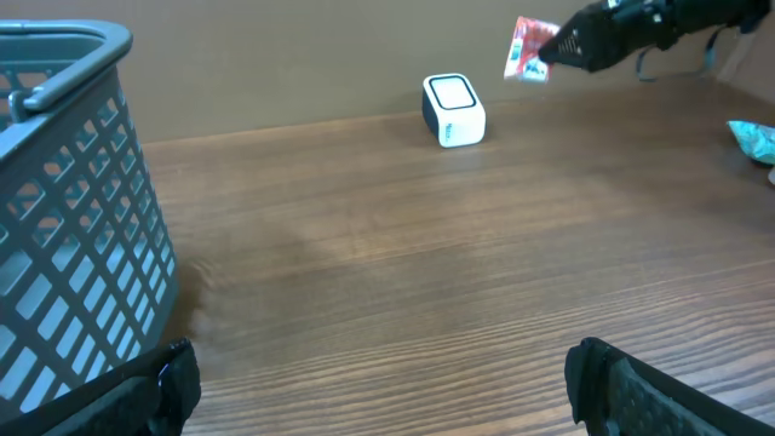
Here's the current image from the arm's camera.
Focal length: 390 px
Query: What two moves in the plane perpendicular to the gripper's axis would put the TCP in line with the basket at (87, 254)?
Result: It's 21 cm left and 7 cm down in the gripper's frame.
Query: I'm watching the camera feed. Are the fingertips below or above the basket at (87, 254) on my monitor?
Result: In the photo, the fingertips are below the basket at (87, 254).
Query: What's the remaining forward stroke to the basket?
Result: I'd say 17 cm.
